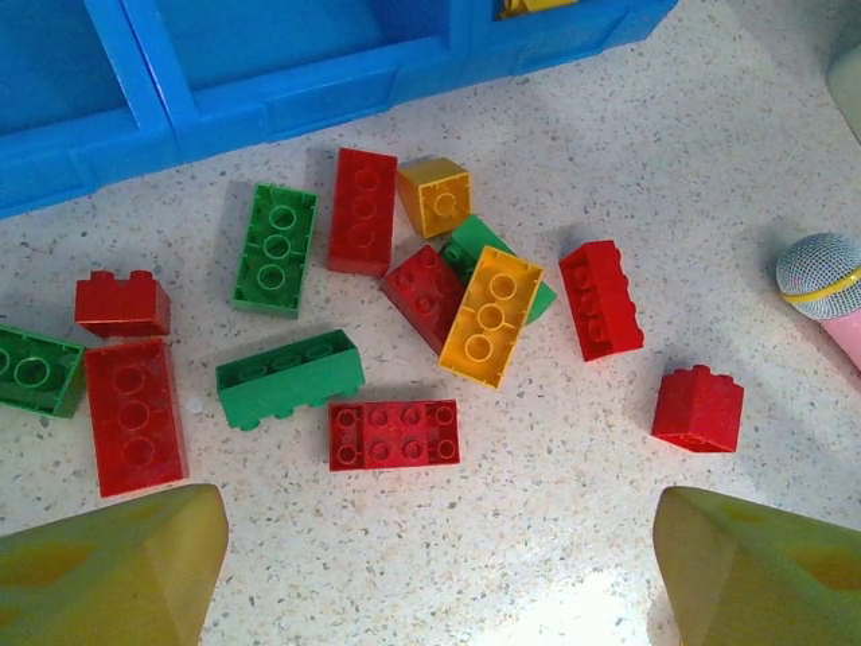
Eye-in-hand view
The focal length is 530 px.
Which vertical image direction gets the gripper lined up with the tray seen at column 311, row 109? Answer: up
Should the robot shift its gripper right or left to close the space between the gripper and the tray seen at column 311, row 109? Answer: left
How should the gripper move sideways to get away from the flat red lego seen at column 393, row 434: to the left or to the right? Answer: right
